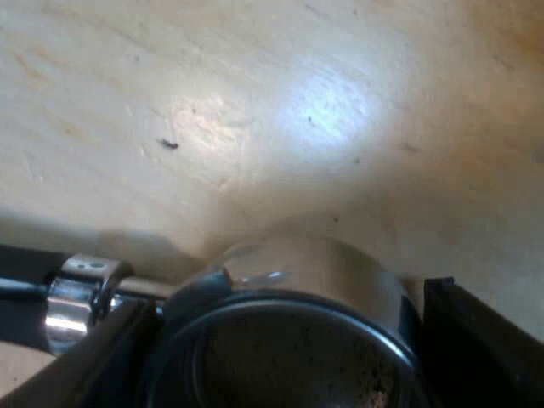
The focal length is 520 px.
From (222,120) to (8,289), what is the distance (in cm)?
6.3

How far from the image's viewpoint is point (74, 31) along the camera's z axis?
4.82 inches

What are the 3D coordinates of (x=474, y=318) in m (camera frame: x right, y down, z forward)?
(0.034, 0.018, 0.091)

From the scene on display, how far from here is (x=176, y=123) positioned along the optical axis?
0.12m

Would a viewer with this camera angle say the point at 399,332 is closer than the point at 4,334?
Yes

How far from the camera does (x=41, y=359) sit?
160 mm

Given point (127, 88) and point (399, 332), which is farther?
point (127, 88)

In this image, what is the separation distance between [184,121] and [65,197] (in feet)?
0.14

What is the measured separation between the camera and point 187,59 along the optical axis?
11.8cm

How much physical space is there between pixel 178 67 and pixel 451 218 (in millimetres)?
70

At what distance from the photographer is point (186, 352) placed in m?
0.11

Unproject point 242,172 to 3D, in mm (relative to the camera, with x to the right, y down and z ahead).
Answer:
(-9, -10, 124)

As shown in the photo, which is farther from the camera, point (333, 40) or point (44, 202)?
point (44, 202)

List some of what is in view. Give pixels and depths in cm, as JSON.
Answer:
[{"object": "round metal basket", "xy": [297, 280], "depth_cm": 9.5}]

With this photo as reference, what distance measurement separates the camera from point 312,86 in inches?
4.45

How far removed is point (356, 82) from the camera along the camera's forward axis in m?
0.11

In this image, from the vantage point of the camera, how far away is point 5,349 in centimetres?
16.3

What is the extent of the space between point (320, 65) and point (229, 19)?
0.072 feet
